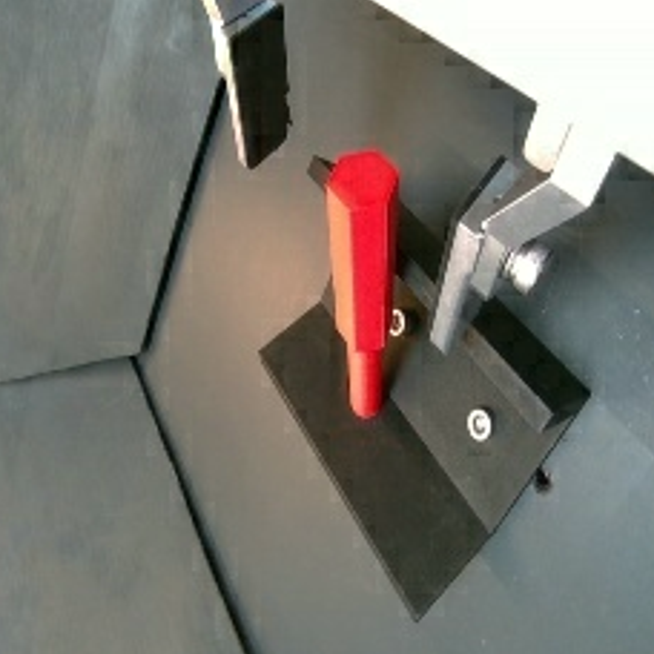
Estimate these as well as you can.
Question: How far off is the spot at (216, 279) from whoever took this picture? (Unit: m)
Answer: The depth is 0.322 meters.

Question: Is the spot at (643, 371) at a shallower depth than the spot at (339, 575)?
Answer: Yes

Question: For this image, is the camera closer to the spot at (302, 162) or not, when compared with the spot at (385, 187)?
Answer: No

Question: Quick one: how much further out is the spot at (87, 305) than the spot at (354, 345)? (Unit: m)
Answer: 0.202 meters.

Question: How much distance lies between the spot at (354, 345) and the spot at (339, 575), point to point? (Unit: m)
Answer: Around 0.121 meters.

